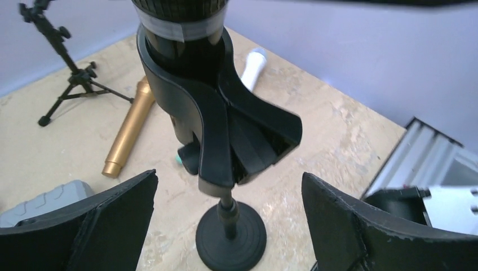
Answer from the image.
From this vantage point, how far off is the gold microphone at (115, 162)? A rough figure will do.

42 centimeters

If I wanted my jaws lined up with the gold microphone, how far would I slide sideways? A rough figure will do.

left 21 centimeters

